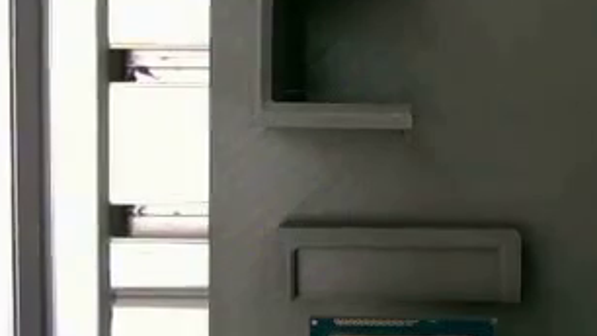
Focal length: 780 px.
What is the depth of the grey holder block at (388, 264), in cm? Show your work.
Physical size: about 5.5 cm
Edges: (285, 264), (519, 264)
Apparent size = 519 - 285 = 234 px
Distance from the camera = focal length * physical size / apparent size = 780 * 5.5 / 234 = 18.3 cm
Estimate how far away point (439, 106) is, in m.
0.192
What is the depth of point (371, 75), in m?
0.192
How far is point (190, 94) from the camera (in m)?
0.198
